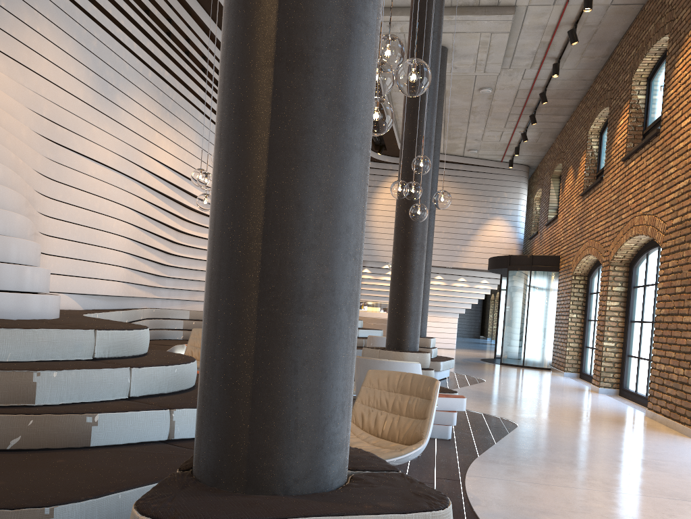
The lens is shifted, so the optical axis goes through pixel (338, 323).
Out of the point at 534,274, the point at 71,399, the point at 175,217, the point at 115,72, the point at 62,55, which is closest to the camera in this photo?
the point at 71,399

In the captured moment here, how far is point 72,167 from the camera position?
6.04 m

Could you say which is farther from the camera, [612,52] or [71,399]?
[612,52]

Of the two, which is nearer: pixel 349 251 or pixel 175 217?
pixel 349 251

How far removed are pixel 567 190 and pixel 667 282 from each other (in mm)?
7192

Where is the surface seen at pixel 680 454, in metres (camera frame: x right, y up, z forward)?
(3.17, -1.21, 5.51)

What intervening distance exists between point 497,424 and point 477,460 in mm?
1833

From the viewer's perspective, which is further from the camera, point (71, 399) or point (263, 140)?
point (71, 399)

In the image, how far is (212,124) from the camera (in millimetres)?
9439

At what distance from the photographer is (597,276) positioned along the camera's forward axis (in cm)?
1225

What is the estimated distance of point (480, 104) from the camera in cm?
1398

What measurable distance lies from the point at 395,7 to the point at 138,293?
6.26 metres

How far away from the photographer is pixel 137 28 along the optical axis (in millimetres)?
7200

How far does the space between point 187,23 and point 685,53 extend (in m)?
6.68

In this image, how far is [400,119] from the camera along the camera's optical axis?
50.8 feet

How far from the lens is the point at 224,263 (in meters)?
1.31

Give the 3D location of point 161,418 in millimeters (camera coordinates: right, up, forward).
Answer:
(-899, -480, 3022)

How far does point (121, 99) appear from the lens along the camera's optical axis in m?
6.83

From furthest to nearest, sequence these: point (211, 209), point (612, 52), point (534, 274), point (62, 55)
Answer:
point (534, 274)
point (612, 52)
point (62, 55)
point (211, 209)

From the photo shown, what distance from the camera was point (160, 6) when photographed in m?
7.73

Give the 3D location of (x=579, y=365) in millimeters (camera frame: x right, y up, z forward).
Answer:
(5223, -907, 12873)

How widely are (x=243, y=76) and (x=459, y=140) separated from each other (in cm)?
1678

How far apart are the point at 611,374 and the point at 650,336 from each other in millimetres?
1297
